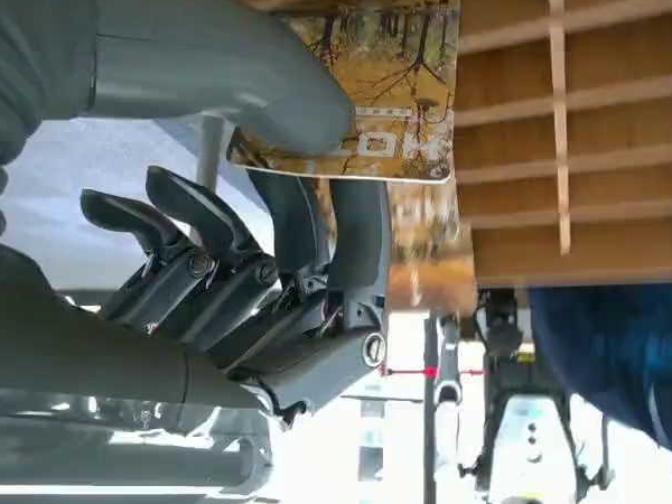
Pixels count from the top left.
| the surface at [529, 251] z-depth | 20.8 cm. |
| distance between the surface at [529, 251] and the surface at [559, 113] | 7.3 cm. |
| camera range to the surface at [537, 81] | 15.1 cm. |
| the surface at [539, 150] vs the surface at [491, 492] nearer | The surface at [539, 150]. |
